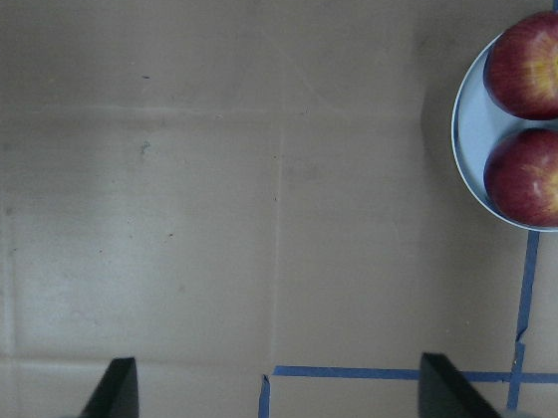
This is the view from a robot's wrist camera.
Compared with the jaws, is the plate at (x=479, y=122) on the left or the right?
Right, that's it.

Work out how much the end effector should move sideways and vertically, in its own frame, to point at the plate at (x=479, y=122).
In the gripper frame, pointing the fingers straight at the plate at (x=479, y=122) calls for a shift of 0.190 m right and 0.102 m up.

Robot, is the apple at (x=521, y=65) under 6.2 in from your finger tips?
No.

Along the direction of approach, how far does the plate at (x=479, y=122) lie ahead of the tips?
Around 0.241 m to go.

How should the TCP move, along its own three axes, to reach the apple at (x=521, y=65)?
Move 0.188 m right, 0.139 m up and 0.181 m forward.

